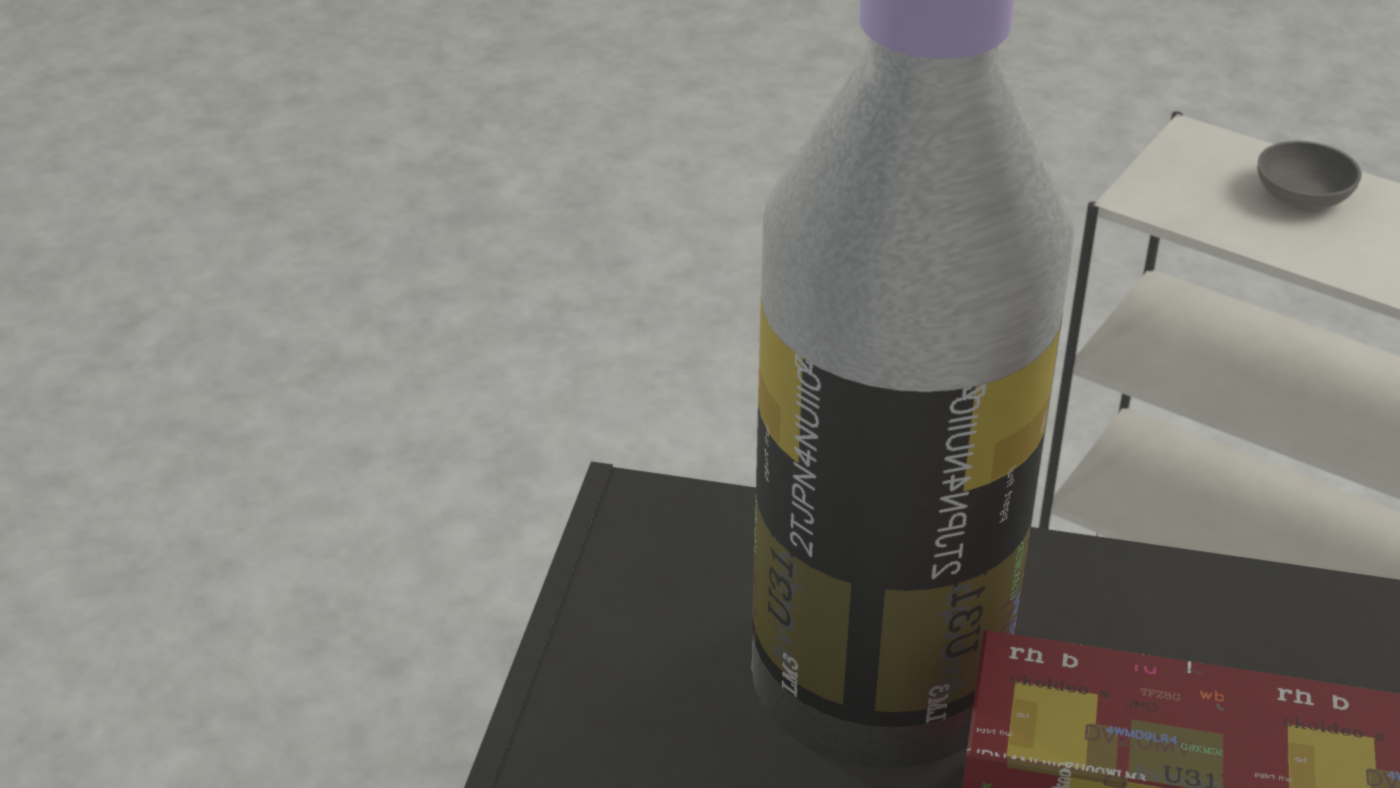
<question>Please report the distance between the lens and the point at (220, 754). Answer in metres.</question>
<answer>2.23 m</answer>
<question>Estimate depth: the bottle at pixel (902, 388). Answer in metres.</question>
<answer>0.40 m</answer>
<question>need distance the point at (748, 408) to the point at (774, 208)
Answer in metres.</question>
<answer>2.30 m</answer>
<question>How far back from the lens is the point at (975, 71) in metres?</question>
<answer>0.38 m</answer>
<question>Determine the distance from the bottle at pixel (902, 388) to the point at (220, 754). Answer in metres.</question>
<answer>1.97 m</answer>
